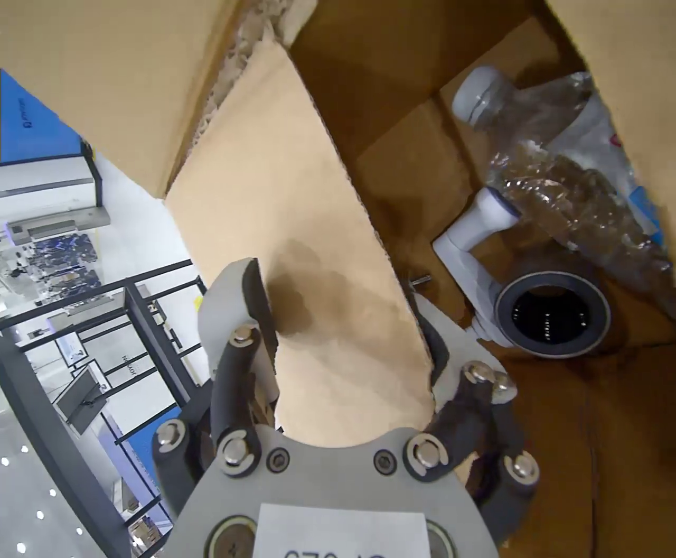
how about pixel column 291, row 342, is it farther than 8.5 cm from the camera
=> yes
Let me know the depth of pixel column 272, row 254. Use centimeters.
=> 13.4 cm
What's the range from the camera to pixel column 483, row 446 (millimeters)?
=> 70 mm
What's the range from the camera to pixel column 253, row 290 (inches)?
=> 4.4 in
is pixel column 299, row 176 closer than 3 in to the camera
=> no
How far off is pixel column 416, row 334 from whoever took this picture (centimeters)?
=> 9.8 cm
